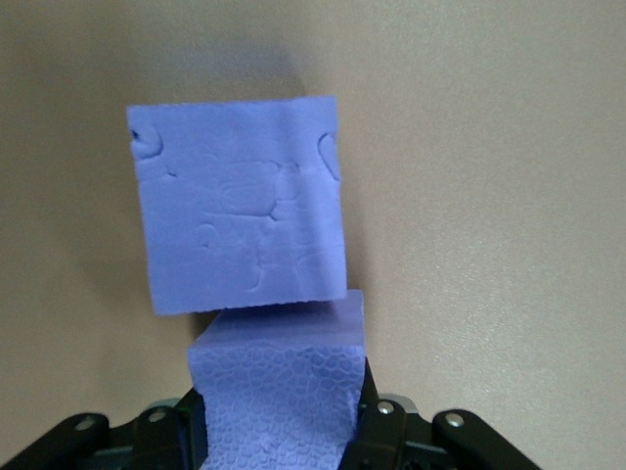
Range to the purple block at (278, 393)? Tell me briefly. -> Depth: 12.0 cm.
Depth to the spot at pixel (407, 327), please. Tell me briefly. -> About 17.8 cm.
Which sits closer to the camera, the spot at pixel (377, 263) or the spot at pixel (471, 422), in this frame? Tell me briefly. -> the spot at pixel (471, 422)
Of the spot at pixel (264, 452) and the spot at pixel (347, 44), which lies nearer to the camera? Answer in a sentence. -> The spot at pixel (264, 452) is closer.
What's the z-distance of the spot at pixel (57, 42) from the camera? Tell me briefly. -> 16.9 cm.
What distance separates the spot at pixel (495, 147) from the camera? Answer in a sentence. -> The depth is 16.4 cm.
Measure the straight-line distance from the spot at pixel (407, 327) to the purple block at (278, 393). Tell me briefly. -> 8.0 cm
